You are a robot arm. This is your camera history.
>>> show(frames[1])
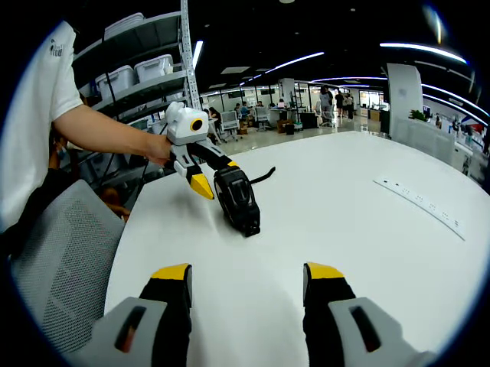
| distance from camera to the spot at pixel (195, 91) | 81.7cm |
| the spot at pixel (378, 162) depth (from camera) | 38.1cm |
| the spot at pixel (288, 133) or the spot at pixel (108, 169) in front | the spot at pixel (108, 169) |
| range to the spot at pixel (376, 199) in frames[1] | 24.0cm |
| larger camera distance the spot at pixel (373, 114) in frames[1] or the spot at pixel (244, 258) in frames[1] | the spot at pixel (373, 114) in frames[1] |
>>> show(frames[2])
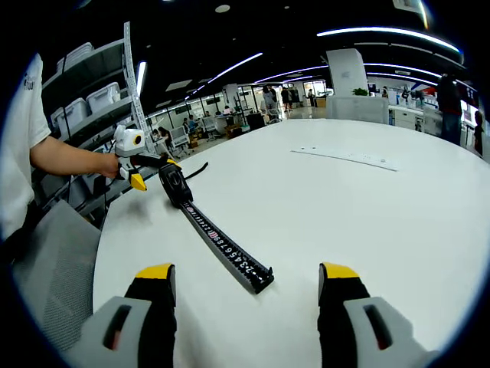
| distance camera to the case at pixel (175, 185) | 29.3cm |
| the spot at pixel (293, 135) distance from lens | 60.4cm |
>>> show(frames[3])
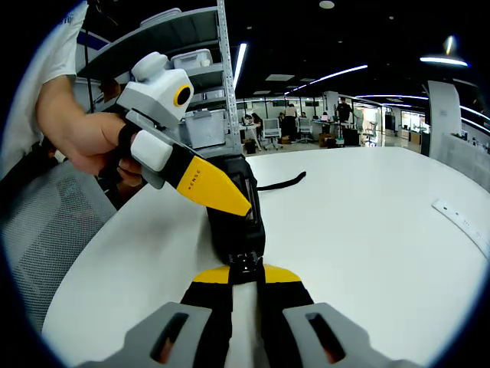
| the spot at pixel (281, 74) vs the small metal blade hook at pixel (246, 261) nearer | the small metal blade hook at pixel (246, 261) |
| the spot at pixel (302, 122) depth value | 439.7cm |
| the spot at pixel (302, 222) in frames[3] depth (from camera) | 17.5cm |
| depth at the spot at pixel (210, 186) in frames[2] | 36.4cm |
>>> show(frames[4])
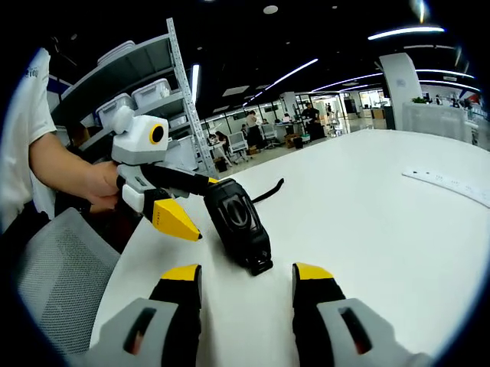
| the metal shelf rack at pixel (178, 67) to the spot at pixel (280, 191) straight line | 99.2cm |
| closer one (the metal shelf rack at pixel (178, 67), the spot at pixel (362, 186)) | the spot at pixel (362, 186) |
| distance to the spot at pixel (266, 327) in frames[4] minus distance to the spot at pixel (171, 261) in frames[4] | -11.1cm |
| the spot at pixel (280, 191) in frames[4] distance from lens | 31.8cm |
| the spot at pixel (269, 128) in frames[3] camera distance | 404.2cm |
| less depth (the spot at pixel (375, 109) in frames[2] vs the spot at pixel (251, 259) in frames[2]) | the spot at pixel (251, 259) in frames[2] |
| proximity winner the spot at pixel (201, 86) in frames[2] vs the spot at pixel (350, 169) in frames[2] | the spot at pixel (350, 169) in frames[2] |
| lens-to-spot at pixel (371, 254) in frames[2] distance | 12.5cm |
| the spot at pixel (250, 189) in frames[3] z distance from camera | 12.8cm |
